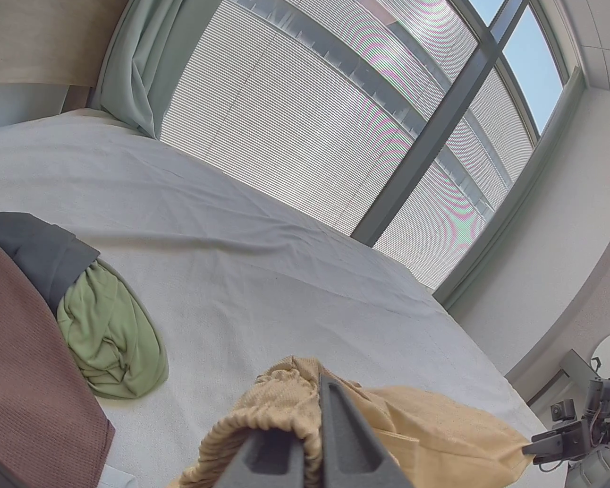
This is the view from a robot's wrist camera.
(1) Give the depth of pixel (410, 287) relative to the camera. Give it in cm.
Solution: 117
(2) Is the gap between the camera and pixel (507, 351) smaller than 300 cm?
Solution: yes
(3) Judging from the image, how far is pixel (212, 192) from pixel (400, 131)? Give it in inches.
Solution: 45
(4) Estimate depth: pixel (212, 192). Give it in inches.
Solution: 29
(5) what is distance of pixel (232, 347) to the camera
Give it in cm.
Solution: 29
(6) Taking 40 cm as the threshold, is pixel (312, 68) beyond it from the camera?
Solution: yes
